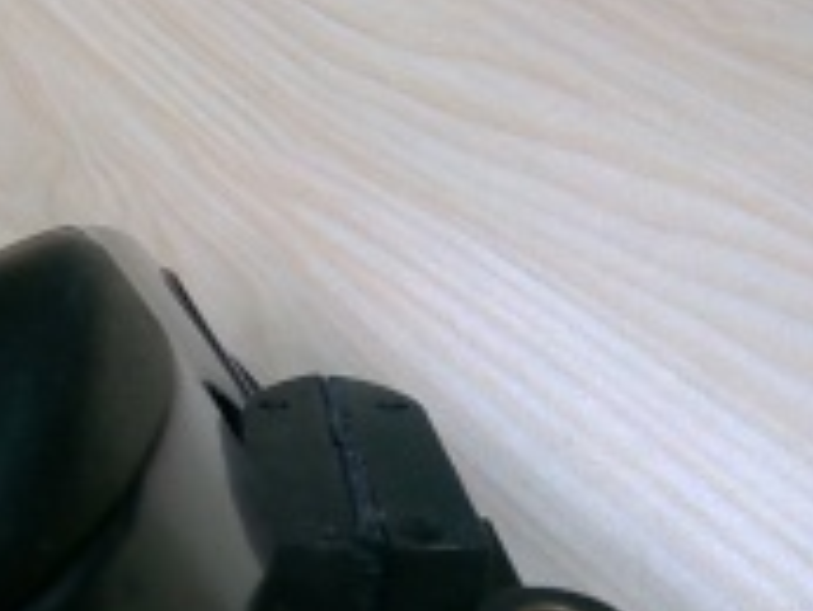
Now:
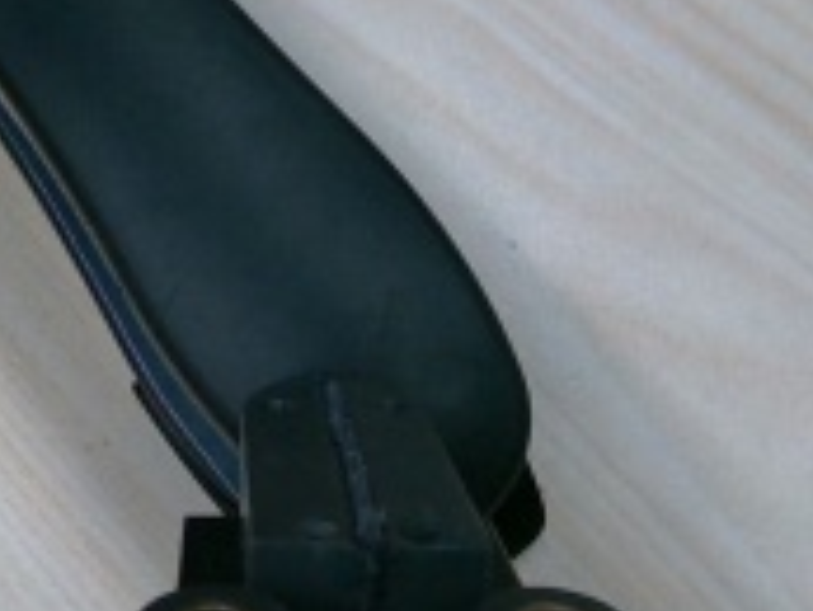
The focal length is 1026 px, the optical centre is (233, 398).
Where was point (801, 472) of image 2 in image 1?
out of view
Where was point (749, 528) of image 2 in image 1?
out of view
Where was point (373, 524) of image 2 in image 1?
on the gripper
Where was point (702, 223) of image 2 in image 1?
out of view
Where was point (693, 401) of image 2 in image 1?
out of view
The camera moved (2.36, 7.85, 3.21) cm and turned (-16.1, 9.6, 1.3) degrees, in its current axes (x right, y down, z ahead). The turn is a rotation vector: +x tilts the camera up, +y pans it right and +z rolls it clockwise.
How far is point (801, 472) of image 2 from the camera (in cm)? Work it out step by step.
Same point in image 1: out of view, so can't triangulate
Depth by eye ≈ 16.8 cm
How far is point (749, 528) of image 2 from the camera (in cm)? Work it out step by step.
Same point in image 1: out of view, so can't triangulate
Depth by eye ≈ 16.7 cm
